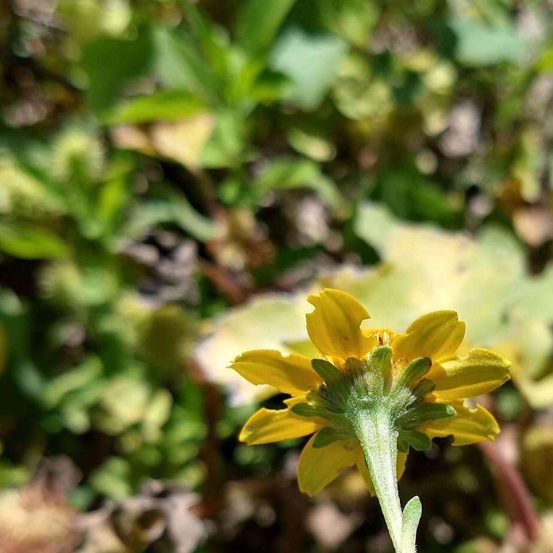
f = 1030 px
I need the length of the yellow flower at x=371, y=387. (Unit: cm) Roughly is fine. Answer in JSON. Answer: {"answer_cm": 4}
what depth is the yellow ray petal at x=276, y=371 at
(Unit: cm) Roughly is fine. Answer in JSON. Answer: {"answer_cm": 14}
What is the depth value of the yellow flower at x=371, y=387 in cm? Roughly is fine. Answer in JSON. Answer: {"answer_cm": 14}
